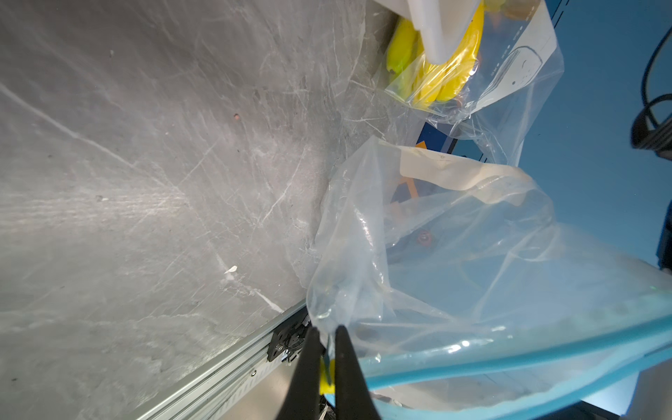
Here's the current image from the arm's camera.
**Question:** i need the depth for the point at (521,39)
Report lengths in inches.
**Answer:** 10.6

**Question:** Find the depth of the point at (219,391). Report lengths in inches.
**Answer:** 12.7

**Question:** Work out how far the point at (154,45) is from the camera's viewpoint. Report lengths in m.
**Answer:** 0.119

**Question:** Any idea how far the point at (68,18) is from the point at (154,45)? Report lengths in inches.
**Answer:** 1.2

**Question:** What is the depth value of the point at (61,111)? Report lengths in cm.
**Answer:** 10.4

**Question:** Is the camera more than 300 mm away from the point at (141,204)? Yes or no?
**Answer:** no

